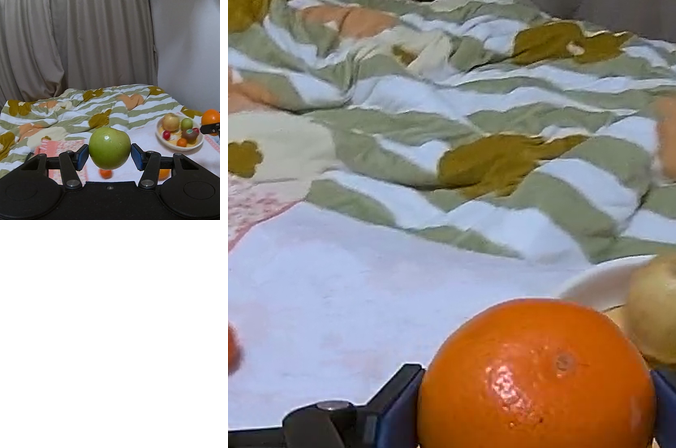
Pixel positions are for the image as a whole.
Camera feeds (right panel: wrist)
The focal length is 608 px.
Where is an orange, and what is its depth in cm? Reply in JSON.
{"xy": [537, 412], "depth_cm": 11.3}
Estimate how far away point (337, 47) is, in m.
1.099
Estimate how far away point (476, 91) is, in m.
1.044
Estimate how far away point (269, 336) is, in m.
0.382
